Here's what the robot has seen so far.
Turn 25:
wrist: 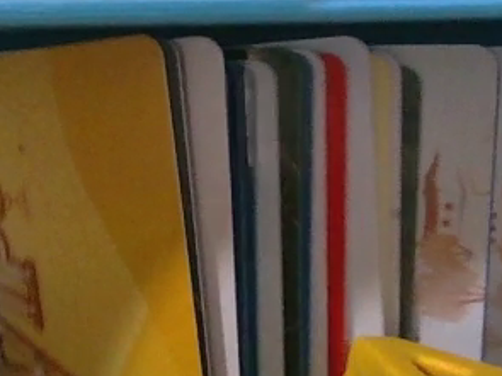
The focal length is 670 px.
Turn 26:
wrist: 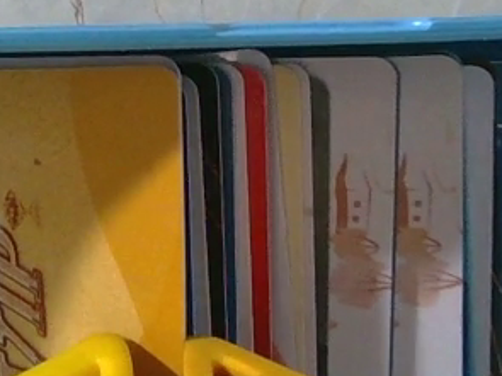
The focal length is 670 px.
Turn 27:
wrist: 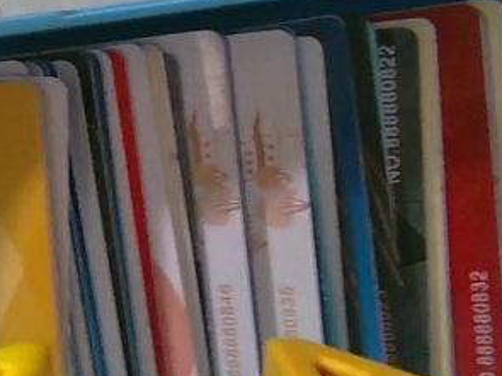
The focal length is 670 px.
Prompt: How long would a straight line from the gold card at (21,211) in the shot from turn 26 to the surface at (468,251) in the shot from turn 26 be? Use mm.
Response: 66

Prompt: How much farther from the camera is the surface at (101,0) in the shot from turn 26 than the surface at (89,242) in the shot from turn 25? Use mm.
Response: 24

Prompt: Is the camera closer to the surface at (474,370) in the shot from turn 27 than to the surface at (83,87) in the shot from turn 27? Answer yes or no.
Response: No.

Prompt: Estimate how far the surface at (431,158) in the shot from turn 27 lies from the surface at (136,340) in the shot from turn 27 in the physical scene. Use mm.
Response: 68

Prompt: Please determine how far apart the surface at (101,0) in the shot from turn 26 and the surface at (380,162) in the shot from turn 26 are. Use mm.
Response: 55

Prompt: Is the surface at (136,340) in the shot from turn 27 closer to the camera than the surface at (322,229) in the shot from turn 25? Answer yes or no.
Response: No.

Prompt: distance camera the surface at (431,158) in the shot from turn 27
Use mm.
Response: 136

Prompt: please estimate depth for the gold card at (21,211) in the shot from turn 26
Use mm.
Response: 88

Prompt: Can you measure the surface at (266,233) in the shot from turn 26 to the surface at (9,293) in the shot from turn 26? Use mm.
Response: 37

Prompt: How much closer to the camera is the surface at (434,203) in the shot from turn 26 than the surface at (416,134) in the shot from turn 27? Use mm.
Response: 30

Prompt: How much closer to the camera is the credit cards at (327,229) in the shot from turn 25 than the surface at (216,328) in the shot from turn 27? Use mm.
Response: 43

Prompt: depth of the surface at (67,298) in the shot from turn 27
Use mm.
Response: 127

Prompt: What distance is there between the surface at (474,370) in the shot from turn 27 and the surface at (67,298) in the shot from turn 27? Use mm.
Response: 83

